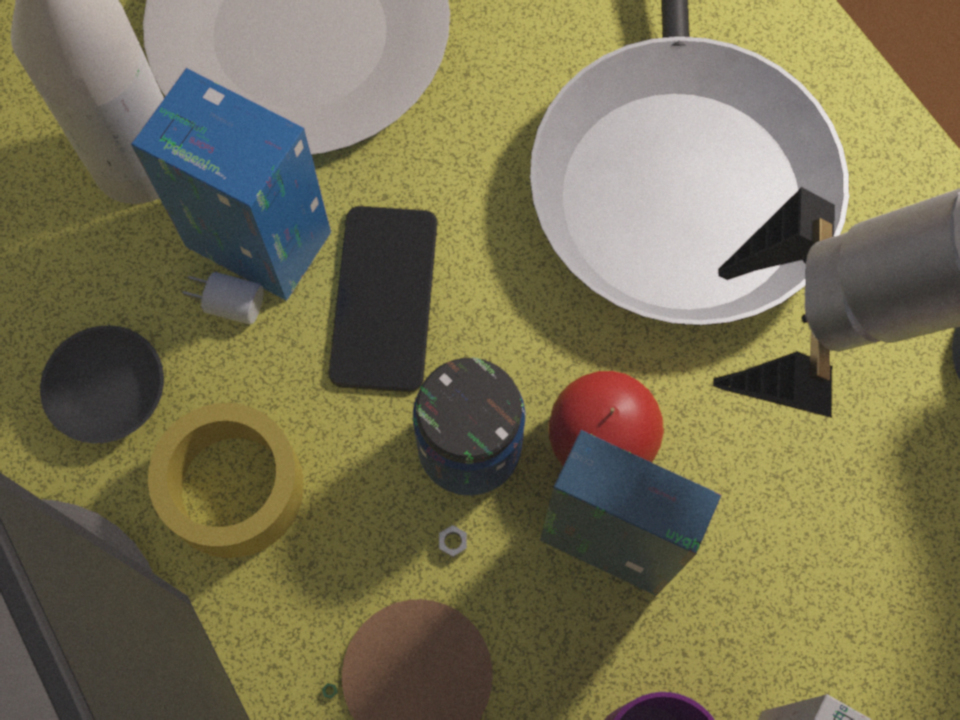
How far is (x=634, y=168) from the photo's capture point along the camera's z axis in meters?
1.01

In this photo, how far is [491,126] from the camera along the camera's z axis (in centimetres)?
103.1

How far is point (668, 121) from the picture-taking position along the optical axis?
102.9cm

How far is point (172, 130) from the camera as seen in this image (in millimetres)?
840

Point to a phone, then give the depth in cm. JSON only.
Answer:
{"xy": [383, 299], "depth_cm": 97.5}

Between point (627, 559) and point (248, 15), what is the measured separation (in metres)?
0.55

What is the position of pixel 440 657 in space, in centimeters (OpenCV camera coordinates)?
(-2.8, 20.8, 89.5)

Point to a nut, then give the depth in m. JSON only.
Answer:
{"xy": [456, 532], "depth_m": 0.917}

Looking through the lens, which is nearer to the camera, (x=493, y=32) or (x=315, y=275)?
(x=315, y=275)

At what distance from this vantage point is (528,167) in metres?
1.02

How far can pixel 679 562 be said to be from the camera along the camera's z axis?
0.79 meters

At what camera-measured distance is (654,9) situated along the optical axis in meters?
1.07

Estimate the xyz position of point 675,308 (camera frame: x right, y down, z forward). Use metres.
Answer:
(0.149, -0.039, 0.978)

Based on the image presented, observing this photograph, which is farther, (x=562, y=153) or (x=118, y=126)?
(x=562, y=153)

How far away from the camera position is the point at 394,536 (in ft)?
3.04

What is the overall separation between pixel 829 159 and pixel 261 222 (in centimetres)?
43.8

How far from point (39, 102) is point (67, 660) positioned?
71.4 cm

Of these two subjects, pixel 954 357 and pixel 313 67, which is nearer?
pixel 954 357

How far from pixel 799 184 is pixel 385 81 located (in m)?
0.34
